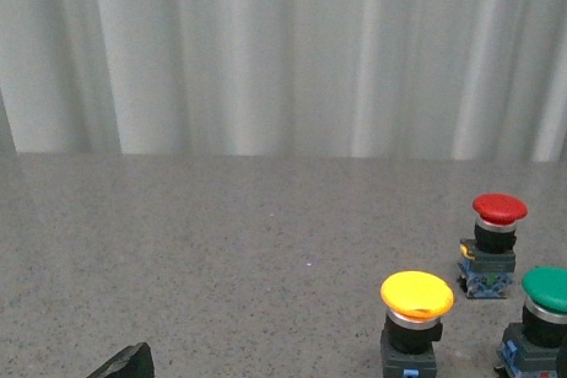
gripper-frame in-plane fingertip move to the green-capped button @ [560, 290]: 136 mm right and 85 mm down.
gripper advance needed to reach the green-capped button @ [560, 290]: 147 mm.
